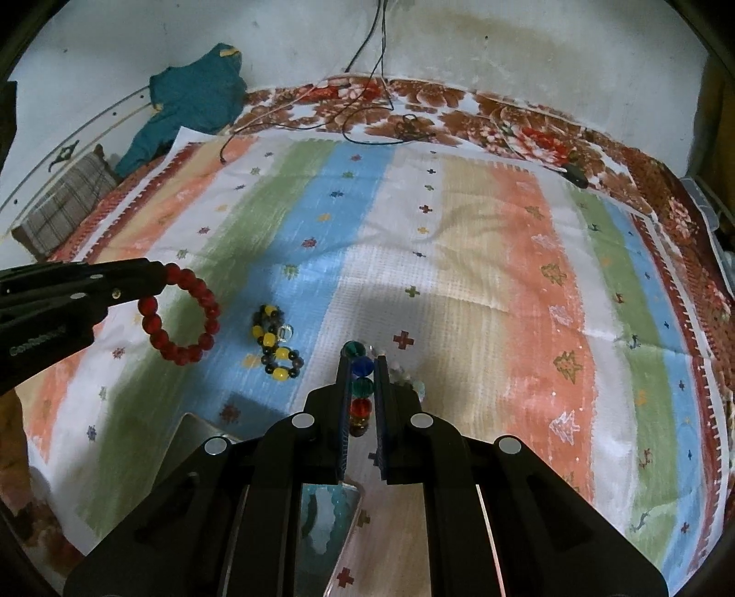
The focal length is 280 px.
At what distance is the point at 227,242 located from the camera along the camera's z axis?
14.47 inches

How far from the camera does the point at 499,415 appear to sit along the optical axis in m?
0.23

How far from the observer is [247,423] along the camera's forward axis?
22.8cm

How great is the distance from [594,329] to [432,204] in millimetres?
297

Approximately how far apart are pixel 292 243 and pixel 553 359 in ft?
1.15

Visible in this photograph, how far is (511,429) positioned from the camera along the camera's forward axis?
0.22 m

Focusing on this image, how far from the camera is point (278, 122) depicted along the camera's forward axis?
63.7 centimetres

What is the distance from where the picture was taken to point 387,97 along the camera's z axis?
68.0 centimetres

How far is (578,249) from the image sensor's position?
35.9cm

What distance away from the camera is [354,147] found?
0.53m

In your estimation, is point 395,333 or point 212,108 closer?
point 395,333

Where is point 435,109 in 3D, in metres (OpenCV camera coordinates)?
(0.187, -0.527, 0.634)

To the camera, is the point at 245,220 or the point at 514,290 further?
the point at 245,220

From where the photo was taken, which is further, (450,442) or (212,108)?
(212,108)

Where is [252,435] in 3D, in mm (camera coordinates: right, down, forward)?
(-104, 123, 221)

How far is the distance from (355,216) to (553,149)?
59.7 cm

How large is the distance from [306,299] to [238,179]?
1.107 feet

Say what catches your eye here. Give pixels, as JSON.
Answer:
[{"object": "checked pillow", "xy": [69, 206]}, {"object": "multicolour bead bracelet", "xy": [361, 383]}, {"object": "yellow-and-black bracelet", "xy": [275, 345]}]
